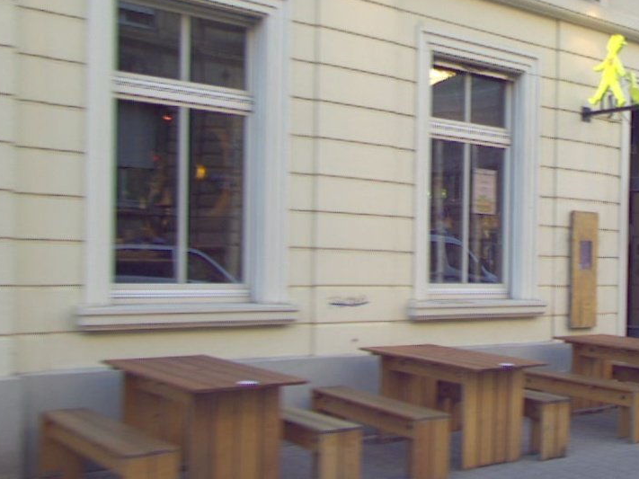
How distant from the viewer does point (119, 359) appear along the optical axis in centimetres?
644

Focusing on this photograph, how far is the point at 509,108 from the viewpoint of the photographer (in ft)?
29.6

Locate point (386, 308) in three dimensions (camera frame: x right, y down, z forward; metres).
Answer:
(0.60, 0.59, 7.87)

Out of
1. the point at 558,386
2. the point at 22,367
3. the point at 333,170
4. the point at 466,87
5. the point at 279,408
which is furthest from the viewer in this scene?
the point at 466,87

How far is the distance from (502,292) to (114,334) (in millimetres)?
3976

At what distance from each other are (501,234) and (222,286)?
10.5 ft

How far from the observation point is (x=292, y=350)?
24.2ft

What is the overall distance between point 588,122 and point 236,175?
12.7 feet

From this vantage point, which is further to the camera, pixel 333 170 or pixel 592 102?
pixel 592 102

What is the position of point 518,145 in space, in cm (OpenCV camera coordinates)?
(203, -93, 896)

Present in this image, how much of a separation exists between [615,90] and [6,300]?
6.17m

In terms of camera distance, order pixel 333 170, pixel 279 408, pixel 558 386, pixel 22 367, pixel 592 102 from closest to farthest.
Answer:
pixel 22 367
pixel 279 408
pixel 333 170
pixel 558 386
pixel 592 102

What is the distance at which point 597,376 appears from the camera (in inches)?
310

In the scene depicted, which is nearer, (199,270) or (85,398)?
(85,398)

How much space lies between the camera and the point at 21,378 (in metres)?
6.14

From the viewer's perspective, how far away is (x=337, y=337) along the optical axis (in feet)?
25.0

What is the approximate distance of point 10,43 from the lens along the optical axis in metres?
6.19

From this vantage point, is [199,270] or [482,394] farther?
[199,270]

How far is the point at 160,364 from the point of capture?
654 centimetres

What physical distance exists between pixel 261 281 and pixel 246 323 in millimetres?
369

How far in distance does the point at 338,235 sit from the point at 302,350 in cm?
98

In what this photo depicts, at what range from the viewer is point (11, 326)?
626cm

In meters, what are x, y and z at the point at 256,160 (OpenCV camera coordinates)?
(-0.49, -0.61, 7.43)
